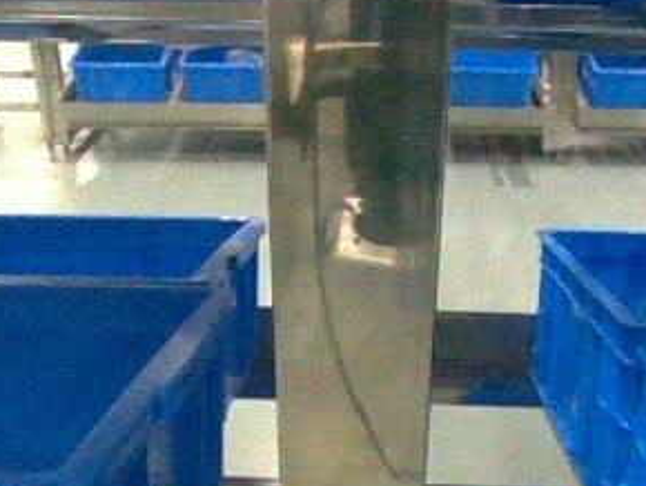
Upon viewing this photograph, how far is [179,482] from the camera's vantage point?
0.535 metres

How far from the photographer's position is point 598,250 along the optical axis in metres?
0.995

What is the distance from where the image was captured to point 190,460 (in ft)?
1.852

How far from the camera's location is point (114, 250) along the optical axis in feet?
3.326

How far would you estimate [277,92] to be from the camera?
7.61 inches

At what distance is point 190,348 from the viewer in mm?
522

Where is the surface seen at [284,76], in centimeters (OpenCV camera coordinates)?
(-0.8, -3.3, 19.2)

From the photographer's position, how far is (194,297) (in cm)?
67.1

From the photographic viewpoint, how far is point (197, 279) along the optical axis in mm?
693

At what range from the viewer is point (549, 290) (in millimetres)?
890
